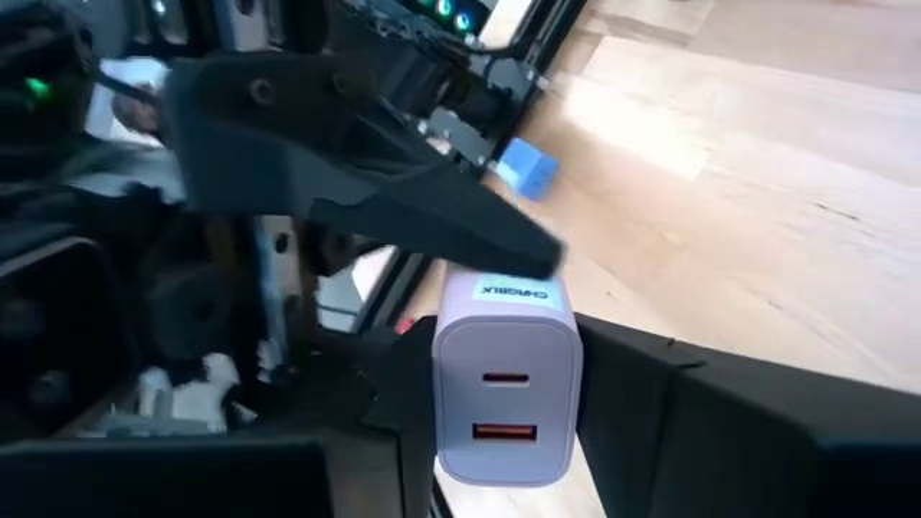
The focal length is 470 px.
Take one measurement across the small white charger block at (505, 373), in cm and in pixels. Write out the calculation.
True size ≈ 4.2 cm
Edges: (495, 485), (515, 278)
Size in pixels = √((515 - 495)² + (485 - 278)²) = 208 px
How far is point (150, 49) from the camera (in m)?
0.100
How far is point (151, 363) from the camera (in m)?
0.124
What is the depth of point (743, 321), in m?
0.301
